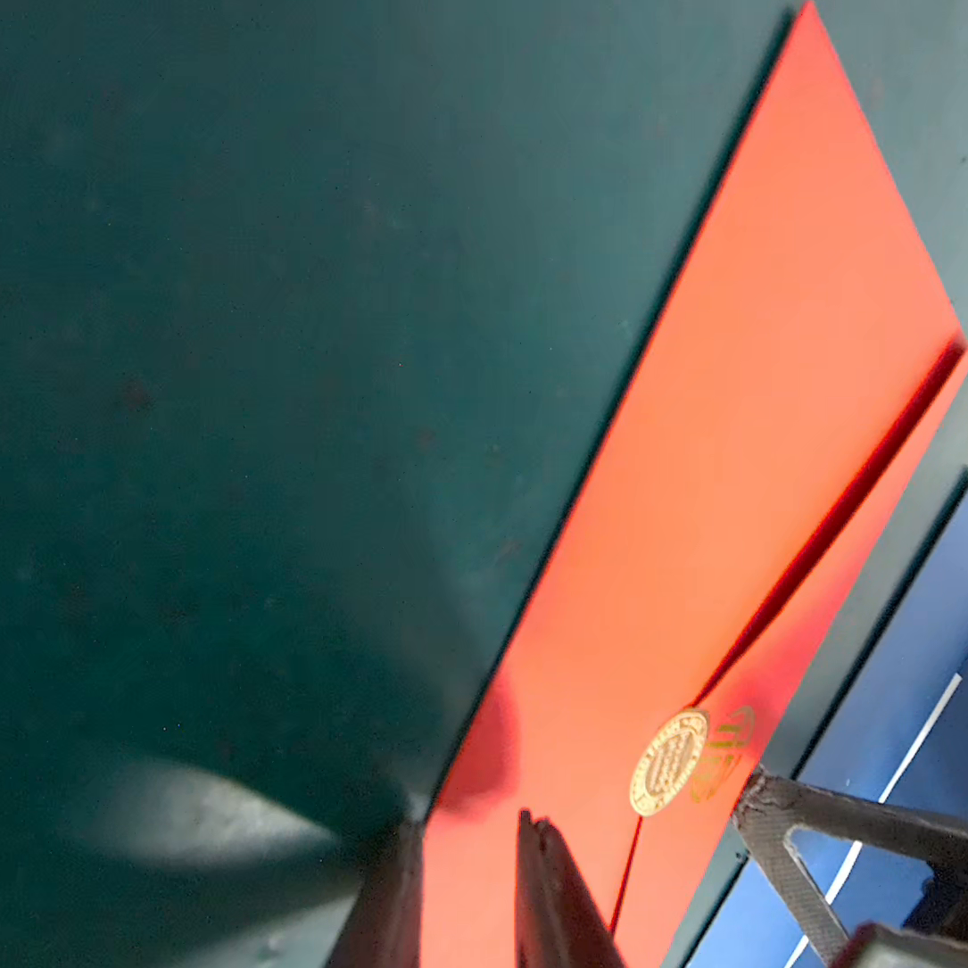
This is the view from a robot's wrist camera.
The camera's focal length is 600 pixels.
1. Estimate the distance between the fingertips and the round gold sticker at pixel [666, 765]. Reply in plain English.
Straight-line range from the fingertips to the round gold sticker at pixel [666, 765]: 2.2in.
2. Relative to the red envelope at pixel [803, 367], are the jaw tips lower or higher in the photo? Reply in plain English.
In the photo, the jaw tips appear lower than the red envelope at pixel [803, 367].
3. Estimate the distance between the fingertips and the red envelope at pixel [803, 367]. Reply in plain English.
Straight-line range from the fingertips to the red envelope at pixel [803, 367]: 3.9in.
